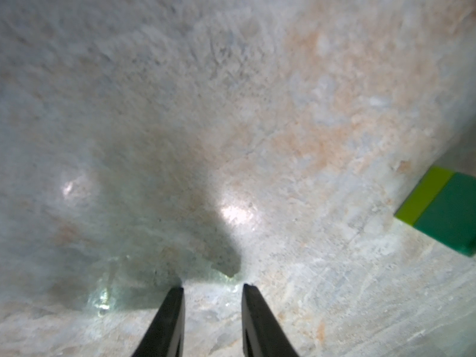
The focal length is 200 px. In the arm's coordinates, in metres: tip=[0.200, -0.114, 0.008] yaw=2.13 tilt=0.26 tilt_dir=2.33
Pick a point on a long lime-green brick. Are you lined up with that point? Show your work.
Long lime-green brick: at (438, 175)
Spot straight below the gripper: (210, 288)
Error right in the picture ~ 0.122 m
Error up in the picture ~ 0.044 m
Picture right, in the arm's axes = (cos(yaw), sin(yaw)) = (cos(2.13), sin(2.13)) = (-0.531, 0.848)
Picture up, in the arm's axes = (-sin(yaw), cos(yaw)) = (-0.848, -0.531)
Move = error right * picture right + error up * picture up = 0.122 * (-0.531, 0.848) + 0.044 * (-0.848, -0.531) = (-0.102, 0.080) m
Target = tip + move = (0.200, -0.114) + (-0.102, 0.080) = (0.098, -0.034) m
Distance to move = sqrt((-0.102)**2 + 0.080**2) = 0.130 m
Lined up (within 0.02 m)? 0.130 >= 0.02, so no
